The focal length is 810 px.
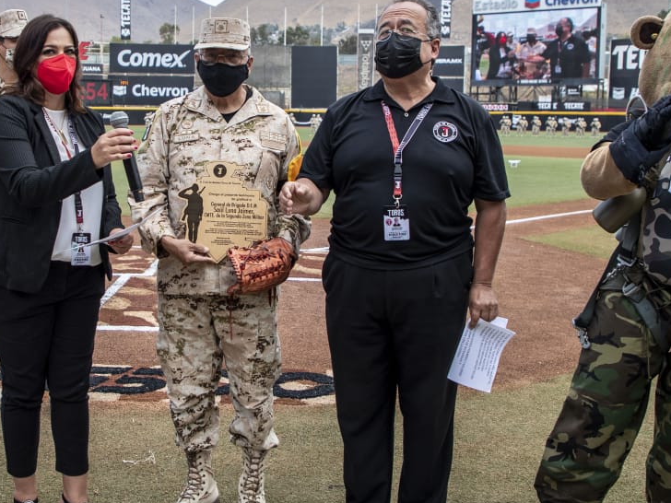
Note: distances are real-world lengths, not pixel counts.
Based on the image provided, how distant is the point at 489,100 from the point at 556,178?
1921 inches

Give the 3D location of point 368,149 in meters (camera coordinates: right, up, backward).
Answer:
(0.13, 0.42, -3.38)

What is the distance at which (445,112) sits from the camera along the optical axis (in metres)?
3.45

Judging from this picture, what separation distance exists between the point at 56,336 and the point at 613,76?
63410 mm

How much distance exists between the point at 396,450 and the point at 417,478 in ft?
3.60

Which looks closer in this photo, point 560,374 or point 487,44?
point 560,374

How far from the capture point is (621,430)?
3.51 m

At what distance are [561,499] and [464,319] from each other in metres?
0.85

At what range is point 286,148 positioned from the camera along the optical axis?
369 cm

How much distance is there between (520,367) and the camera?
20.3 ft

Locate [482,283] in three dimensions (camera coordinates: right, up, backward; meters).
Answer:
(0.61, -0.13, -3.56)

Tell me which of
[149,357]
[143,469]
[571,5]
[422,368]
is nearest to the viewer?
[422,368]

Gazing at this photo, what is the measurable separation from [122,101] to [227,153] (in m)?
48.6

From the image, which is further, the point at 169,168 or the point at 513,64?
the point at 513,64

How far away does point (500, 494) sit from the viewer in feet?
13.6

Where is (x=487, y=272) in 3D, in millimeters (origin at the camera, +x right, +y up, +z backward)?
(631, -83, -3550)

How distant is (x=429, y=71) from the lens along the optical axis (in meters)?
3.67

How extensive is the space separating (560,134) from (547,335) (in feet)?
148

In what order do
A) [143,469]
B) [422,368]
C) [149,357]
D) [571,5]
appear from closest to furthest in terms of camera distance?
1. [422,368]
2. [143,469]
3. [149,357]
4. [571,5]

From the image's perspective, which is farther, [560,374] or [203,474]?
[560,374]

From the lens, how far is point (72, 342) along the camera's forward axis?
134 inches

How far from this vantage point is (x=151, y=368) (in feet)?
18.8

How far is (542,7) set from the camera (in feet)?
178
